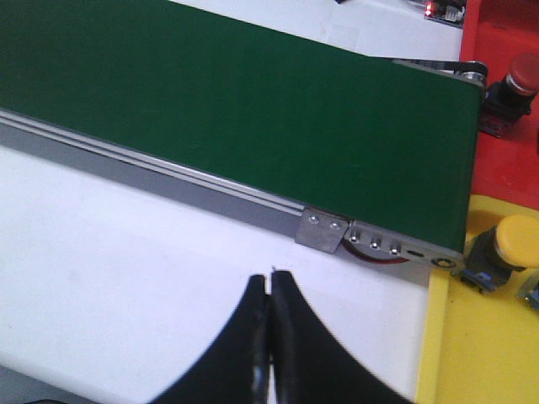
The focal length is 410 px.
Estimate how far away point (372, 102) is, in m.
0.33
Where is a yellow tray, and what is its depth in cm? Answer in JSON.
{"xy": [480, 355], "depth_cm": 31.5}
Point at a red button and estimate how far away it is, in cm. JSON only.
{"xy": [525, 65], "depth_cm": 34.6}
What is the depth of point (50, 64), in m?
0.33
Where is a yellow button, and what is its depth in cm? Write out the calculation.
Location: (517, 231)
Edge pixels: (517, 215), (517, 265)
Apparent span = 265 - 215 = 50 px
Actual span ≈ 3.4 cm
Distance from the camera = focal length · actual span / apparent span = 410 · 3.4 / 50 = 27.9 cm
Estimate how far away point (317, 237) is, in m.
0.32
